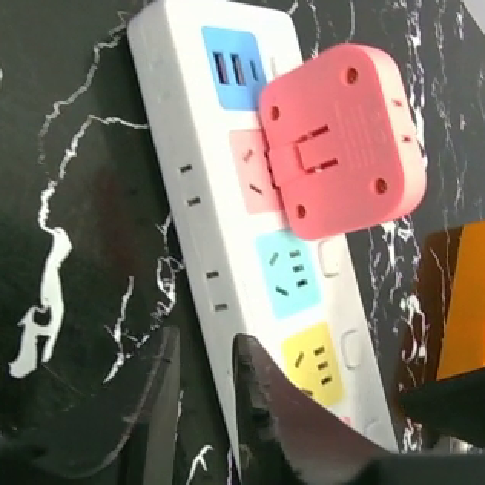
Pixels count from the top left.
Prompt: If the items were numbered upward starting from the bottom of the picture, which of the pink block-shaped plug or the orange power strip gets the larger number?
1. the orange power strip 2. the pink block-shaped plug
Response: 2.

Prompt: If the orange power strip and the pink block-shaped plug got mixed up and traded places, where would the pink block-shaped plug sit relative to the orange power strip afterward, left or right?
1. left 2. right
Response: 2.

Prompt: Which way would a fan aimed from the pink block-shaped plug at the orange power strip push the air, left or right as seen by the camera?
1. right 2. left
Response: 1.

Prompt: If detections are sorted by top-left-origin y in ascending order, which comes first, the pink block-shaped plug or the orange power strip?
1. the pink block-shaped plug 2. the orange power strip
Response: 1.

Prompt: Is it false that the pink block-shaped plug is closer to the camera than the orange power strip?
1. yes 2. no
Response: 2.

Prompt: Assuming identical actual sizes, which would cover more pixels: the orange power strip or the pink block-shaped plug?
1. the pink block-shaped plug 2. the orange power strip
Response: 1.

